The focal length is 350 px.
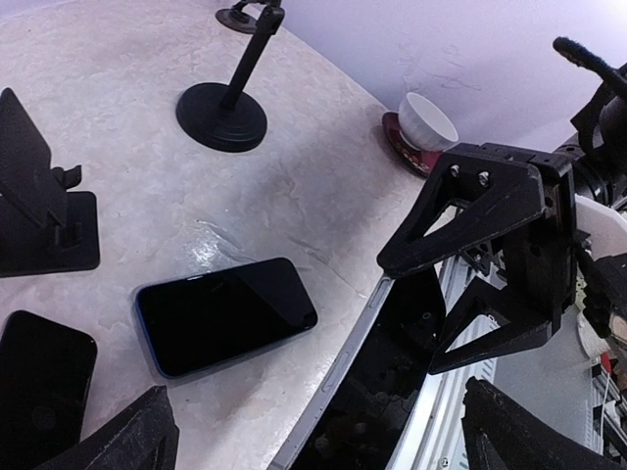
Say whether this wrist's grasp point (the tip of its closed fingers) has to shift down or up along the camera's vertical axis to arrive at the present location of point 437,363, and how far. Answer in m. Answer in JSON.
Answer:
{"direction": "down", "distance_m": 0.022}

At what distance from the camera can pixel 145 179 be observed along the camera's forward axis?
11.51 inches

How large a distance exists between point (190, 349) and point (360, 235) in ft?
0.769

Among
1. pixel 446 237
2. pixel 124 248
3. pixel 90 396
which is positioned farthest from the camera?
pixel 124 248

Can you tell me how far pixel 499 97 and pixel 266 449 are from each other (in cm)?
71.5

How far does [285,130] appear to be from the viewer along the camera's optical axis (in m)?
0.437

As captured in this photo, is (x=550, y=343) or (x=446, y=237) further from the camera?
(x=550, y=343)

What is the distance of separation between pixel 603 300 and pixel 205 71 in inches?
19.20

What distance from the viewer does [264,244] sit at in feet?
1.059

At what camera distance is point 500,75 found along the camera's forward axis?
579mm

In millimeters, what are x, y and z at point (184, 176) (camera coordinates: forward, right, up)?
(317, -126, 57)

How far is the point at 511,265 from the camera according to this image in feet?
0.614

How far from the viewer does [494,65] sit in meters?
0.572

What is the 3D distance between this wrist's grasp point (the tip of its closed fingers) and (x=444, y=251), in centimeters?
8.0

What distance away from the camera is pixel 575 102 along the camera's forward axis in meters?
0.525

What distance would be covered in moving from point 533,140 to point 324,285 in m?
0.589

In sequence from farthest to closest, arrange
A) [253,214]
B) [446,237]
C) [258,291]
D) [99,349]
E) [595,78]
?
1. [595,78]
2. [253,214]
3. [258,291]
4. [99,349]
5. [446,237]

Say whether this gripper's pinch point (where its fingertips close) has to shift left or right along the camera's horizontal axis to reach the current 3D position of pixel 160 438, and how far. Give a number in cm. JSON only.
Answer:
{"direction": "left", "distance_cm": 4.7}

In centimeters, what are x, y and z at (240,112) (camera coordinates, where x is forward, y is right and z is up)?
(38.7, -8.8, 14.6)

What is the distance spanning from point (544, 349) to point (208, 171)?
23.17 inches

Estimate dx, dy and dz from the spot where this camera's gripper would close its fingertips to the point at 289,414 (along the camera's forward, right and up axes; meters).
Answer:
(0.151, -0.021, -0.089)

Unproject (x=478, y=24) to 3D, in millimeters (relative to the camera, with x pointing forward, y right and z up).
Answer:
(541, 322, 414)

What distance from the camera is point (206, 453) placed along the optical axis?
0.198 m

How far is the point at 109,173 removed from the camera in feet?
0.900

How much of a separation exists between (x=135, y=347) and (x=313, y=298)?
0.541ft

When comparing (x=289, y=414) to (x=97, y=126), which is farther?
(x=97, y=126)
